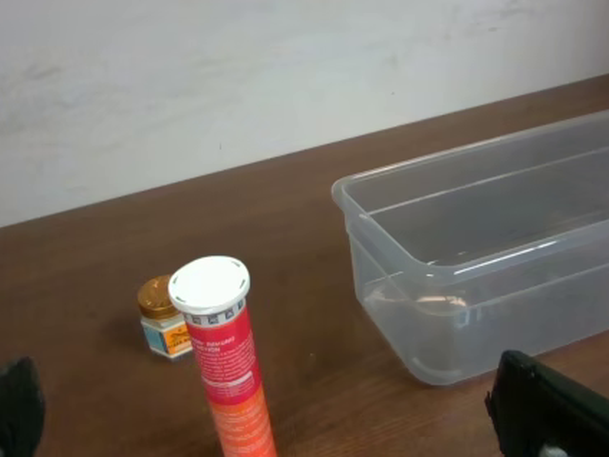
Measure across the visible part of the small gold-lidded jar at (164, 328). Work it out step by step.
True size ≈ 5.8 cm
Opposite edges: (149, 281), (174, 356)
Apparent size = √((174 - 149)² + (356 - 281)²) = 79 px
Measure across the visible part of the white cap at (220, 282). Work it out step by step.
True size ≈ 3.2 cm
Opposite edges: (169, 295), (249, 275)
Apparent size = √((249 - 169)² + (295 - 275)²) = 82 px
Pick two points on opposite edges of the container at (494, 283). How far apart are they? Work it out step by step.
True size ≈ 15.8 cm
Opposite edges: (524, 131), (577, 340)
Apparent size = √((577 - 524)² + (340 - 131)²) = 216 px
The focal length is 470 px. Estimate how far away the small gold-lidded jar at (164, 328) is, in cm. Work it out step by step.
Depth = focal length · true size / apparent size = 470 · 5.8 / 79 = 34.5 cm
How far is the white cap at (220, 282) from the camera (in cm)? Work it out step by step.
Depth = focal length · true size / apparent size = 470 · 3.2 / 82 = 18.3 cm
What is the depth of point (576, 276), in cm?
26.8
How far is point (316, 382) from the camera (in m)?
0.311
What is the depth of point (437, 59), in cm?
68.1
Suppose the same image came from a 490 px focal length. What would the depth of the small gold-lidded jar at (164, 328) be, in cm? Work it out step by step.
Depth = focal length · true size / apparent size = 490 · 5.8 / 79 = 36.0 cm
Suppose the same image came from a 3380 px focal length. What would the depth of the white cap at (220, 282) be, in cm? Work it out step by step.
Depth = focal length · true size / apparent size = 3380 · 3.2 / 82 = 131.9 cm
